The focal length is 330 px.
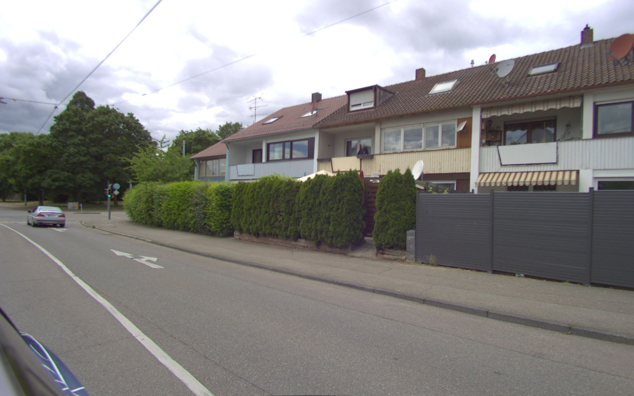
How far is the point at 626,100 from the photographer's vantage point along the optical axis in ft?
37.8

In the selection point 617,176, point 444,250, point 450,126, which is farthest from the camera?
point 450,126

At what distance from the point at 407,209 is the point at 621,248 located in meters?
4.39

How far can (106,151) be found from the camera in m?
53.1

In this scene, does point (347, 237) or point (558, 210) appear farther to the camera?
point (347, 237)

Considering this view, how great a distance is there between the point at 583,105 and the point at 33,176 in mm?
66541

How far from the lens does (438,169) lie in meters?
15.4

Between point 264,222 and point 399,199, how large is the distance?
5.83 m

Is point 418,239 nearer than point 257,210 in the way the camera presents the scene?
Yes

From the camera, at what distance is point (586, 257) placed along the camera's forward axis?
21.7ft

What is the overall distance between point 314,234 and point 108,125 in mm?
54989

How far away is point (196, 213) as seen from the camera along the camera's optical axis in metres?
16.2

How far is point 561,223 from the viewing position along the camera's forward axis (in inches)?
269

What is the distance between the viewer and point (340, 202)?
1041 cm

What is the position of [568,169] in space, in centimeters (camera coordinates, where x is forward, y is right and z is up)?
(1253, 975, 100)

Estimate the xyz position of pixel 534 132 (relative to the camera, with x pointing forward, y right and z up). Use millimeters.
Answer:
(18036, 12168, 3445)

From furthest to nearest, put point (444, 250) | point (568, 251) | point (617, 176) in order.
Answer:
point (617, 176) → point (444, 250) → point (568, 251)

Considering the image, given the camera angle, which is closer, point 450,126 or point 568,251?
point 568,251

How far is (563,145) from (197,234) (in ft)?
55.3

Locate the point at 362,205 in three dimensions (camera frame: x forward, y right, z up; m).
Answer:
(10.59, 1.61, -0.26)

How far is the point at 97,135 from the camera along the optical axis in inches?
2095

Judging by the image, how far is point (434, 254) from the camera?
28.0 ft

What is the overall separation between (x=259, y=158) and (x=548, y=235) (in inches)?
873
